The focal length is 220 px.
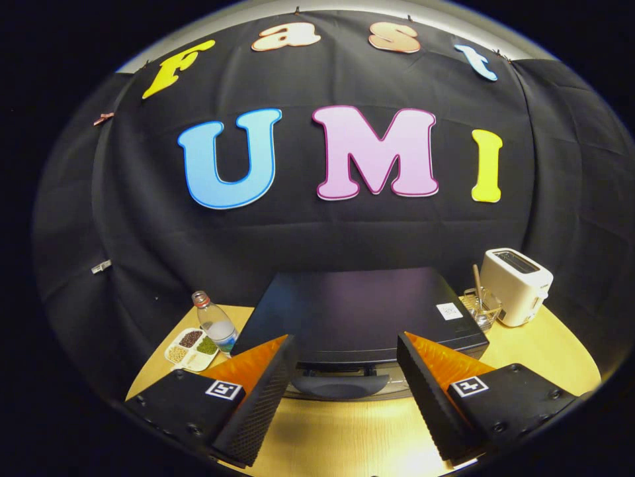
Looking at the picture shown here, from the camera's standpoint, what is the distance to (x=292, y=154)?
554 millimetres

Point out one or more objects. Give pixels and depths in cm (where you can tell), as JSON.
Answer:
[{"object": "stick", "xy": [477, 281]}, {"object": "black toaster oven", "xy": [356, 311], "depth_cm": 28.2}, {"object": "clear plastic bottle", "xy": [215, 323]}, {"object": "dark curved door handle", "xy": [340, 384]}, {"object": "white pop-up toaster", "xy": [517, 285], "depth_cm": 31.7}, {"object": "small divided dish", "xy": [191, 348], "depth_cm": 40.9}]

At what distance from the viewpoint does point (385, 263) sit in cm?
65.4

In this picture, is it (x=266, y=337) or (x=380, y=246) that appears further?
(x=380, y=246)

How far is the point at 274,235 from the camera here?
2.057 feet

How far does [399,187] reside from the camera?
1.897ft

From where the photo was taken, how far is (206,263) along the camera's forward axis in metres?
0.658

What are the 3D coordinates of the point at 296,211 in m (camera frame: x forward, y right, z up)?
(0.605, -0.062, 0.086)

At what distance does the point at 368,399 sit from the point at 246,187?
0.638 metres

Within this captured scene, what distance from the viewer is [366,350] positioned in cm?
20.8

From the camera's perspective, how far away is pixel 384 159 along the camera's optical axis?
554 mm

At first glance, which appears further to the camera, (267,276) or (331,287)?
(267,276)

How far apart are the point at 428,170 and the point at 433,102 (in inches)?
11.02

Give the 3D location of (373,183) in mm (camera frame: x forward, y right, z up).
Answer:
(577, 153, 178)

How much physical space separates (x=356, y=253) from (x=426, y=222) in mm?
248

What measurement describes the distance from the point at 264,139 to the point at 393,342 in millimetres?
607

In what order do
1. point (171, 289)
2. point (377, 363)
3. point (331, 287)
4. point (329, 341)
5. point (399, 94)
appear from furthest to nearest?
point (171, 289)
point (399, 94)
point (331, 287)
point (329, 341)
point (377, 363)

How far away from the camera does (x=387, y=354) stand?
196mm
